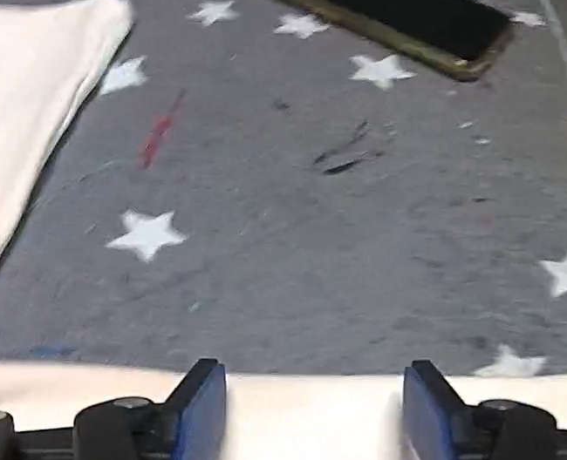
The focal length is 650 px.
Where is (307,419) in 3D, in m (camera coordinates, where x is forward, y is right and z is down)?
(0.175, 0.006, 0.053)

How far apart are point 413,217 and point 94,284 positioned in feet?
0.39

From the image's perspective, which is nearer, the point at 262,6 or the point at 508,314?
the point at 508,314

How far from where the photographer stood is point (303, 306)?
0.686 ft

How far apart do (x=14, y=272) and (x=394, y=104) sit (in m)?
0.18

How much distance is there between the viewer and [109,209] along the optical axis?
0.23 m

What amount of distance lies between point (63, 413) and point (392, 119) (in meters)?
0.18

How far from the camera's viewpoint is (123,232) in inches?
8.76

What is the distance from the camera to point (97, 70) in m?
0.27

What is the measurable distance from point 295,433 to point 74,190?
12.4 centimetres

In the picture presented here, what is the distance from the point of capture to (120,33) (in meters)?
0.29

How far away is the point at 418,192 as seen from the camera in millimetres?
250

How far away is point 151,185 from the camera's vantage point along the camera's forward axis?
23.9 cm

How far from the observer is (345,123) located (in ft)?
0.90

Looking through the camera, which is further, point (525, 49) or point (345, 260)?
point (525, 49)

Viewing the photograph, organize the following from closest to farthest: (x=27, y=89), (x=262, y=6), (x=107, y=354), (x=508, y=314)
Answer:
1. (x=107, y=354)
2. (x=508, y=314)
3. (x=27, y=89)
4. (x=262, y=6)

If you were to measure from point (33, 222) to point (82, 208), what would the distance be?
19 mm

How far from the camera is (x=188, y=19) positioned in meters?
0.32

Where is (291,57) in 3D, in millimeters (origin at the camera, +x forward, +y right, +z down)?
(303, 4, -82)

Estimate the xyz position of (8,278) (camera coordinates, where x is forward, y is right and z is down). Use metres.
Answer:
(0.204, -0.093, 0.016)

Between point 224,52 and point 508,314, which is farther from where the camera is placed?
point 224,52

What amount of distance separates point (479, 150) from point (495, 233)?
48 millimetres

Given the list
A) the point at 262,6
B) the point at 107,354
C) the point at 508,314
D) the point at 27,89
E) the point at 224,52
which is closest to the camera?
the point at 107,354
